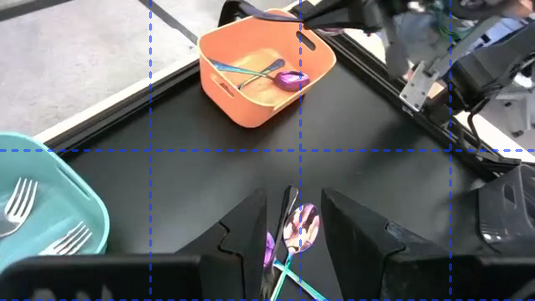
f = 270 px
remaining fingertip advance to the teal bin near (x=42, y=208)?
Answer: Approx. 14.6 cm
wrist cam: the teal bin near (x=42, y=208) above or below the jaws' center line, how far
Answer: Down: 9.4 cm
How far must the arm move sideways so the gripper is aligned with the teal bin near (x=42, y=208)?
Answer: Left: 24.9 cm
